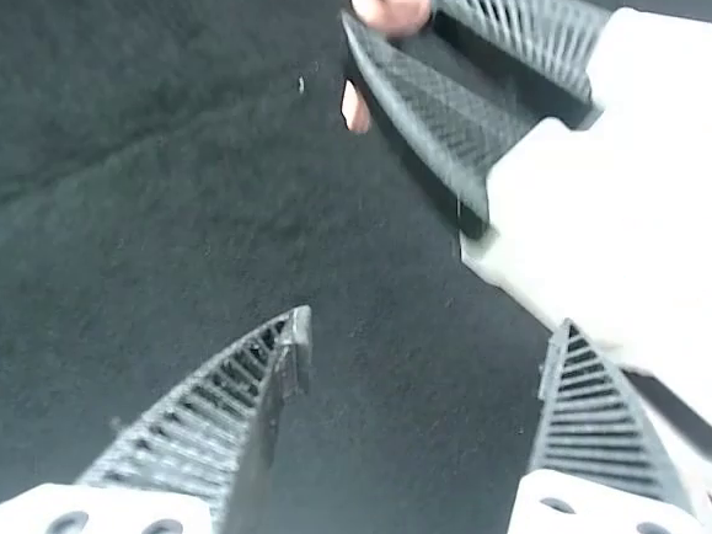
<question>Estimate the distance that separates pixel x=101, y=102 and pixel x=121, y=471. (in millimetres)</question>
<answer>259 millimetres</answer>
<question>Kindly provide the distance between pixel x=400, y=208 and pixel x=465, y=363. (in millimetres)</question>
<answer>83 millimetres</answer>
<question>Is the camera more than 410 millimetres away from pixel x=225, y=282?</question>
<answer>no</answer>
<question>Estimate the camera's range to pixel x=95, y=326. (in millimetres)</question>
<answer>261 millimetres</answer>
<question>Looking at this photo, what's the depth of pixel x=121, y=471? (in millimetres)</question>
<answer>81 millimetres</answer>
